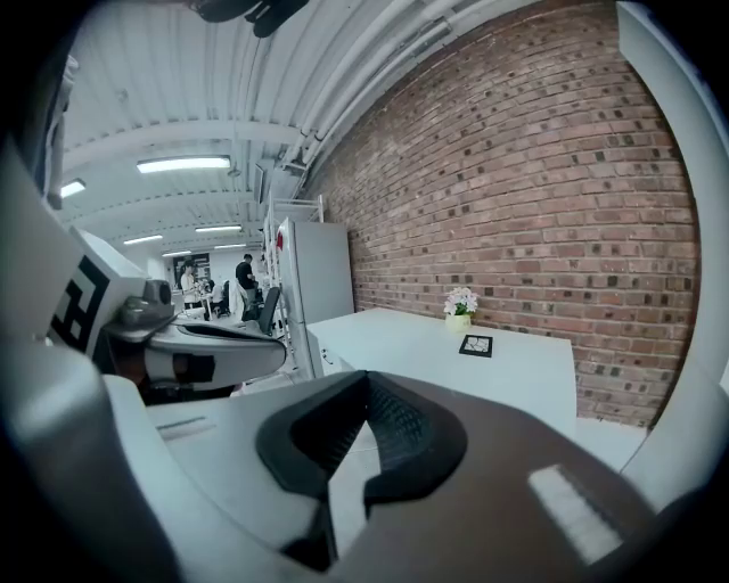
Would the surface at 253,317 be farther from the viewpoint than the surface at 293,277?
Yes.
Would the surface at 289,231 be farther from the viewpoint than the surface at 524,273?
Yes.
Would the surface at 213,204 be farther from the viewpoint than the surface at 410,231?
Yes.
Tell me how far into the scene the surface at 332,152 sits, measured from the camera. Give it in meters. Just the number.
1.72
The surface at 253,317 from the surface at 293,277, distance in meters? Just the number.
2.32
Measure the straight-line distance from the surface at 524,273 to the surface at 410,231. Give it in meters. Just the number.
0.67
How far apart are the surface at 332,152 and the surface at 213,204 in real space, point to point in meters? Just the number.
3.23
